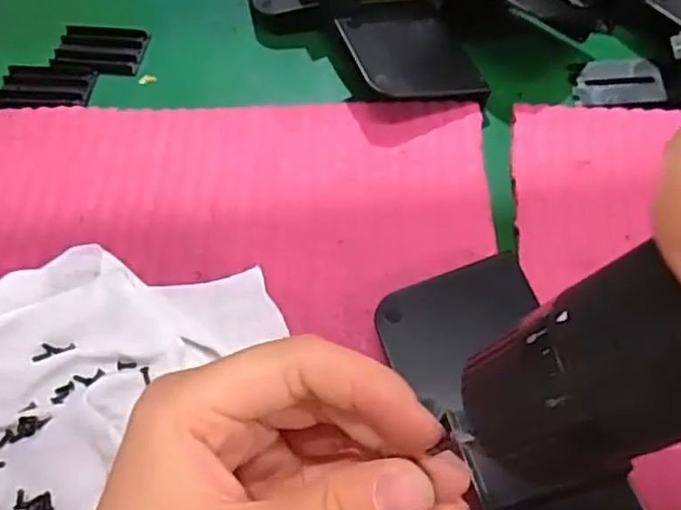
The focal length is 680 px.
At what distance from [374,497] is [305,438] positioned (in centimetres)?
4.3

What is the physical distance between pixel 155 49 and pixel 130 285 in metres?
0.17

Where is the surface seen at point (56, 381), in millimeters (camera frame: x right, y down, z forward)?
(-124, 55, 300)

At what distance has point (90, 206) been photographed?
1.143 feet

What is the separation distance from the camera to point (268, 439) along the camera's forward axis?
0.21 metres

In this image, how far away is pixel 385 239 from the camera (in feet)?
1.10

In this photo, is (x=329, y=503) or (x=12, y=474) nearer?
(x=329, y=503)

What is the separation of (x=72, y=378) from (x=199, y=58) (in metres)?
0.21

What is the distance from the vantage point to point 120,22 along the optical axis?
0.43 m

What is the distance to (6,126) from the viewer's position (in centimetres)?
37.6

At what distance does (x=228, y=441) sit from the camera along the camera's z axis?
0.19 meters

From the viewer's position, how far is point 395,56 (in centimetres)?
36.4

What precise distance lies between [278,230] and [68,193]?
4.47 inches

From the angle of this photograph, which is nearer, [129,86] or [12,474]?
[12,474]

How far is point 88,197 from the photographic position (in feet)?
1.15

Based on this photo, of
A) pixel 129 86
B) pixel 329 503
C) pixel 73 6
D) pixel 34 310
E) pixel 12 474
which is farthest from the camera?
pixel 73 6

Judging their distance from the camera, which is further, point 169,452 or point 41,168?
point 41,168

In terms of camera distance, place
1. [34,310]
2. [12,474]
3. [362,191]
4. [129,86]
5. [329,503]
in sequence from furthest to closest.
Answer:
[129,86]
[362,191]
[34,310]
[12,474]
[329,503]

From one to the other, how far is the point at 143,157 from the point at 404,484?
0.25 m

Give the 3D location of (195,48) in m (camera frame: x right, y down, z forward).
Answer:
(-0.090, -0.129, 0.416)

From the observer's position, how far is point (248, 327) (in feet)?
1.02

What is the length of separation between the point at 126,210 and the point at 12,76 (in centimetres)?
13.2

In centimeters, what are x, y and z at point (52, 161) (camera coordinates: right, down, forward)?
(-15.4, -5.0, 36.2)
